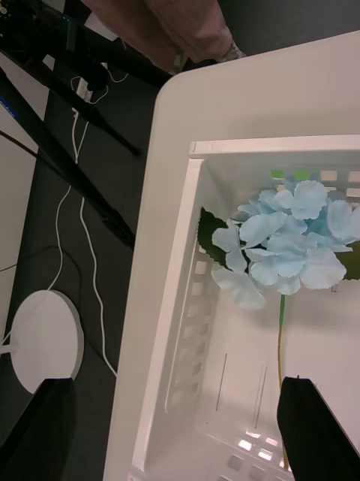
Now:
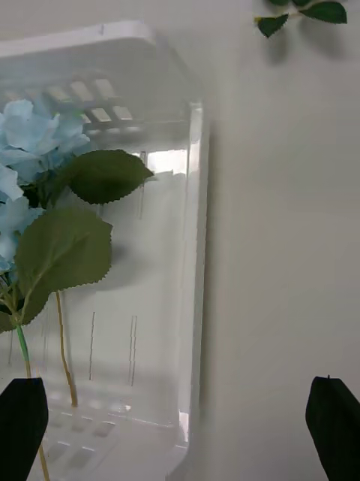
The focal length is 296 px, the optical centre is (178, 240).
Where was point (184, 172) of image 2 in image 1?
out of view
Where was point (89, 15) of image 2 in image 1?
[325, 80]
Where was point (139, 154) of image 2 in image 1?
out of view
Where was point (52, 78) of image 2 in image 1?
[337, 166]
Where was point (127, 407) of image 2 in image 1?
out of view
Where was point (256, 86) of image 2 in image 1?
out of view
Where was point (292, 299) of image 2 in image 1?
out of view
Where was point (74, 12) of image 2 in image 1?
[307, 76]
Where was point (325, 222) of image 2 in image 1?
out of view
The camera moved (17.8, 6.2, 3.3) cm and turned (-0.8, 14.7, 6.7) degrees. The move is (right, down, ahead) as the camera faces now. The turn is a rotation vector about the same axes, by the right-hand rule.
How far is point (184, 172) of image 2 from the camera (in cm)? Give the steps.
In image 1: out of view, so can't triangulate
Estimated depth ≈ 31.4 cm
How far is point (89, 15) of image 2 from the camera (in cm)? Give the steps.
In image 1: (325, 80)
Lens distortion: too large to triangulate
Estimated depth ≈ 37.4 cm
